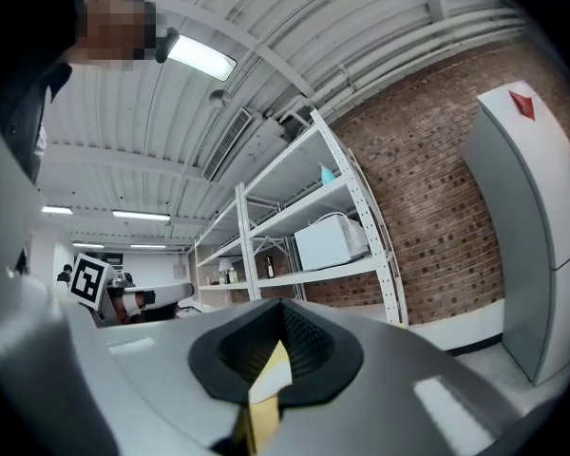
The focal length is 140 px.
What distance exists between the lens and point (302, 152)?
0.947 meters

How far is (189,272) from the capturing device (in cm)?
531.2

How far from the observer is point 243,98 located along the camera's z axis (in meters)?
1.198

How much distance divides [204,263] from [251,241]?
55.21 inches

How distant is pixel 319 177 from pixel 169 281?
6485 mm

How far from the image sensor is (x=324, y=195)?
708mm

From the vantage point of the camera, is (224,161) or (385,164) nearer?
(385,164)

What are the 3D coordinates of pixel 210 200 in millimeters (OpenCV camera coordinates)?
(-1670, -608, 2957)

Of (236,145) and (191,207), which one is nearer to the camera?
(236,145)

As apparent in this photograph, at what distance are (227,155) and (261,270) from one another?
164.5 centimetres

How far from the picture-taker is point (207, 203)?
303.1 centimetres

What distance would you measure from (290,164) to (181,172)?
64.74 inches

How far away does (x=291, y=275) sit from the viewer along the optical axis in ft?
2.948

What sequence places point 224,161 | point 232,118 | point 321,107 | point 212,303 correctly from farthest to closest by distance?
point 212,303 → point 224,161 → point 232,118 → point 321,107

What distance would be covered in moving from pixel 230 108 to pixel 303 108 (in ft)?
2.684

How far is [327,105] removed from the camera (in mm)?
1114

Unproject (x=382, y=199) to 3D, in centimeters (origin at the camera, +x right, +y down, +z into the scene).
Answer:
(80.7, -23.1, 104.2)

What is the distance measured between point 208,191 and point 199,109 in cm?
167.5

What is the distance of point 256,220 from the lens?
204.4 centimetres

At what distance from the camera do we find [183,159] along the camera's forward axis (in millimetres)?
1727

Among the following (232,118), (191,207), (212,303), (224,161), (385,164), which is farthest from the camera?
(212,303)

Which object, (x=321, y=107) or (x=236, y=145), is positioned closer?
(x=321, y=107)

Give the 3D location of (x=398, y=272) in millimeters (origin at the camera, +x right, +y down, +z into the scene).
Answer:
(816, 319, 849)
